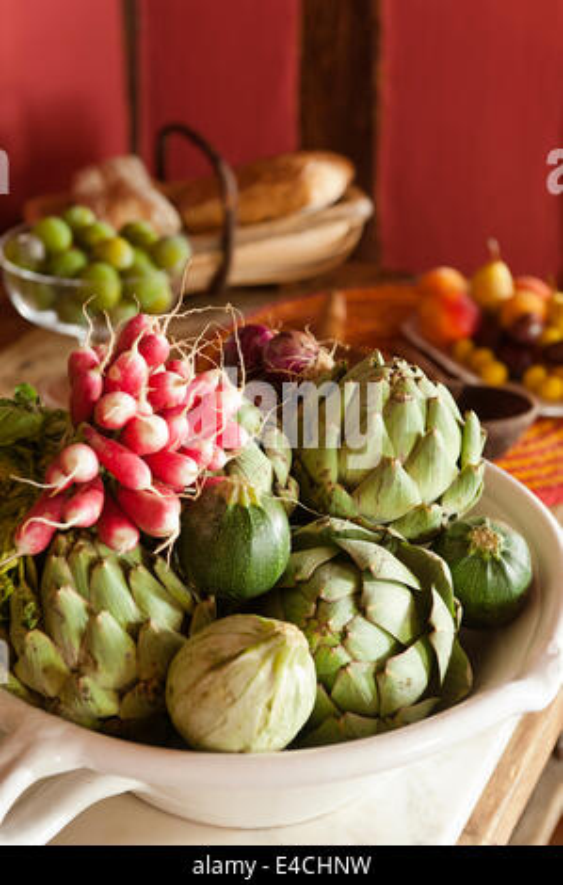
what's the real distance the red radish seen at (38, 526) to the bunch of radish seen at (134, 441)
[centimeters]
6.9 cm.
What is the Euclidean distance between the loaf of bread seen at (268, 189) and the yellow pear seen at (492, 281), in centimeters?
28.2 cm.
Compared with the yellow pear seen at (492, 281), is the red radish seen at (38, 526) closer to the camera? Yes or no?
Yes.
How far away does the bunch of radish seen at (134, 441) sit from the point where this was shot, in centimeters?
88.8 cm.
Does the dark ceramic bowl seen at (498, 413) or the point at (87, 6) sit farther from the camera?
The point at (87, 6).
